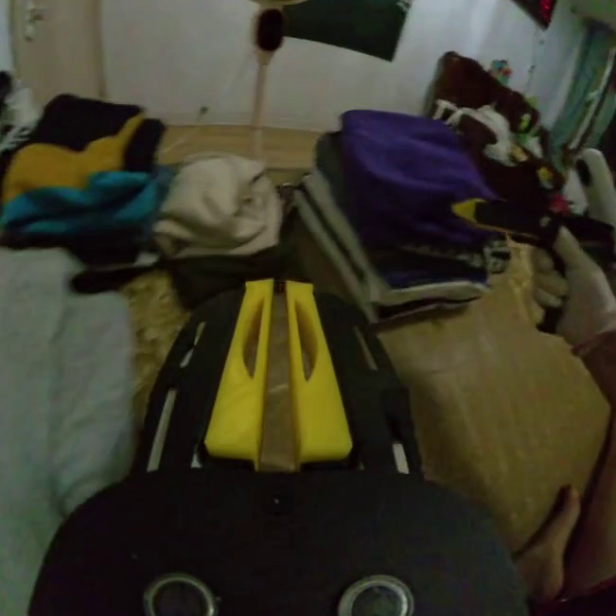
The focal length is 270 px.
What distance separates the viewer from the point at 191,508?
1.71 inches

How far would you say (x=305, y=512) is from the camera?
0.150ft

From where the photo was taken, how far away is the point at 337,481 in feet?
0.172

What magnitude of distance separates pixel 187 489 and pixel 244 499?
0.043 feet

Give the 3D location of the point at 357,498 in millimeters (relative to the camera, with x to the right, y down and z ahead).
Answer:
(11, 41, 49)

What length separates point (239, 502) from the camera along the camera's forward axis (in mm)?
46

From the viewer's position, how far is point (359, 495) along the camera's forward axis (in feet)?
0.162

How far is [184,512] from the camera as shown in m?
0.042

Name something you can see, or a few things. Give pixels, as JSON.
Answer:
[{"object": "purple shorts", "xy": [406, 172]}, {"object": "pale grey cloth", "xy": [7, 368]}]

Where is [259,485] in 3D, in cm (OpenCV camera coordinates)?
(-1.0, 3.9, 5.0)

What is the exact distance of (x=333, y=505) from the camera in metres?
0.047

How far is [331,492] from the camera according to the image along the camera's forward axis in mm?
50
